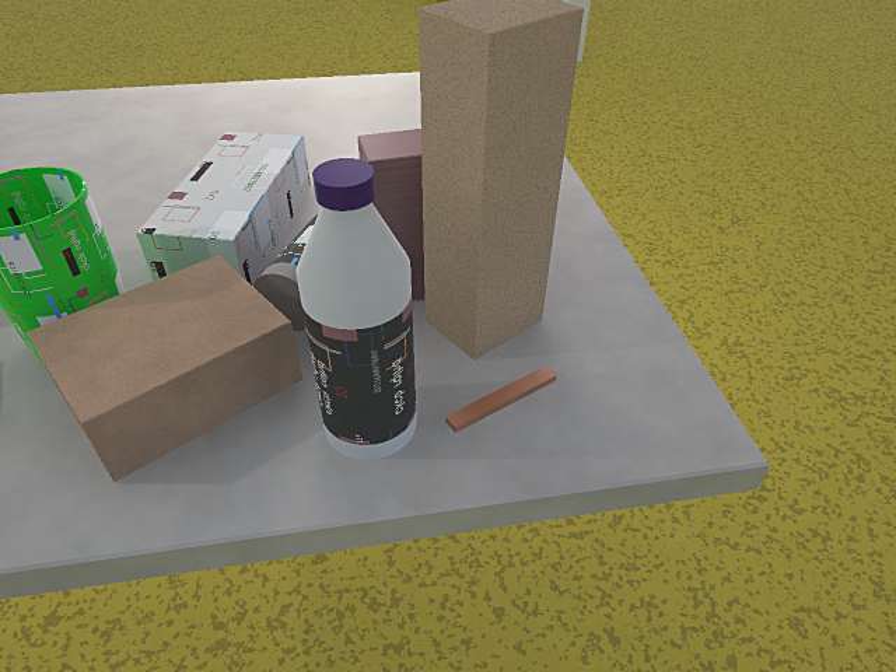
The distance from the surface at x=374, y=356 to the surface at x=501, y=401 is 123 mm.
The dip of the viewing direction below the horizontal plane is 42 degrees.
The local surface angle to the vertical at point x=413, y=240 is 0 degrees.
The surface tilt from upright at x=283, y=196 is 0 degrees.
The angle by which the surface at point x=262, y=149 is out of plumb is 90 degrees.
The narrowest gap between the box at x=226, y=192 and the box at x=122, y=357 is 21 mm.
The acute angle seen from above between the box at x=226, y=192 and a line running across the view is 83 degrees.
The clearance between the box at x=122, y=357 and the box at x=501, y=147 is 109 mm.
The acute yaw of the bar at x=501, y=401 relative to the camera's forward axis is 56 degrees.
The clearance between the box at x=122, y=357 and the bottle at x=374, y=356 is 35 mm.
